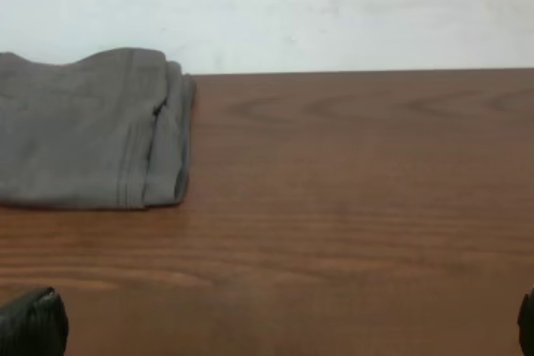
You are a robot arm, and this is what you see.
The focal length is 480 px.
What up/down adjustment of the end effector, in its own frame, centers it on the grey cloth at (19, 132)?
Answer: 10.6 cm down.
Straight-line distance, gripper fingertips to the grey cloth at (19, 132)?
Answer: 40.7 cm.
